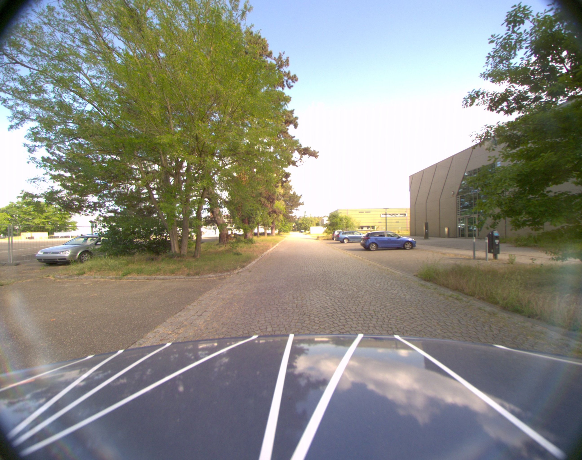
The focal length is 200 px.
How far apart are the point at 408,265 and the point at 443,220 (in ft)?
70.4

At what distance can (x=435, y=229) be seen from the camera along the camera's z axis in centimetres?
2769

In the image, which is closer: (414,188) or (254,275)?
(254,275)

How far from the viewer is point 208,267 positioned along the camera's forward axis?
8.46 m

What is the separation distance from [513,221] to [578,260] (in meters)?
1.40

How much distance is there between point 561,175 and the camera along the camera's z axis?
455 cm

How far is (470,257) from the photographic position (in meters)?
11.4

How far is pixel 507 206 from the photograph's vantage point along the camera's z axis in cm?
441

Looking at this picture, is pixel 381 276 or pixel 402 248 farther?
pixel 402 248

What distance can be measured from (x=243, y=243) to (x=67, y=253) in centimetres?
1076

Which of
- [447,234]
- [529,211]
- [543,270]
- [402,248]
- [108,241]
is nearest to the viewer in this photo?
[529,211]

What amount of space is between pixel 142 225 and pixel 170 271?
477 centimetres

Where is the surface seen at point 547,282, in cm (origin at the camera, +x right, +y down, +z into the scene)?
(685, 134, 549)

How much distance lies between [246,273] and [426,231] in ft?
78.5

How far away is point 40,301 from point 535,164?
1218 centimetres

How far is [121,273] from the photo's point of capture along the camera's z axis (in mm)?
7398

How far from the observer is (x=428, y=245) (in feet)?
58.6

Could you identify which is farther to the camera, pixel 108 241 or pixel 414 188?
pixel 414 188

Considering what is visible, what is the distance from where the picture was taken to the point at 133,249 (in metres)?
9.55

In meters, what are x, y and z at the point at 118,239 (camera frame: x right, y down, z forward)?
(-7.39, 0.31, 8.72)

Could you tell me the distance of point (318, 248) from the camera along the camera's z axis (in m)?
19.1

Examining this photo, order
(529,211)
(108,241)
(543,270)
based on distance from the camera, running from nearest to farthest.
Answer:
(529,211), (543,270), (108,241)

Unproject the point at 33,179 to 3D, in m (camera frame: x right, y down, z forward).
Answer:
(-9.11, -1.87, 7.20)
